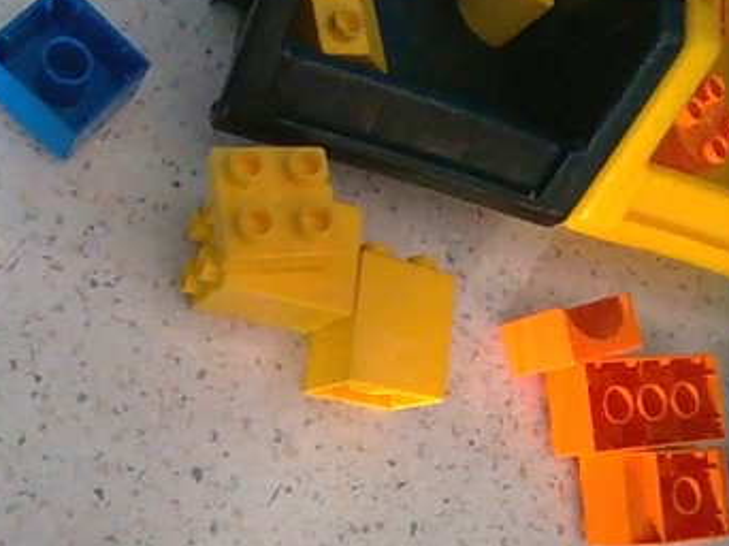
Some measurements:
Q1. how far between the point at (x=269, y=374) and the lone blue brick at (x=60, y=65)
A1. 10.5 centimeters

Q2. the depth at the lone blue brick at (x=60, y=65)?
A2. 22.4 centimeters

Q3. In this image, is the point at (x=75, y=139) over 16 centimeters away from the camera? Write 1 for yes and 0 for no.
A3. 1

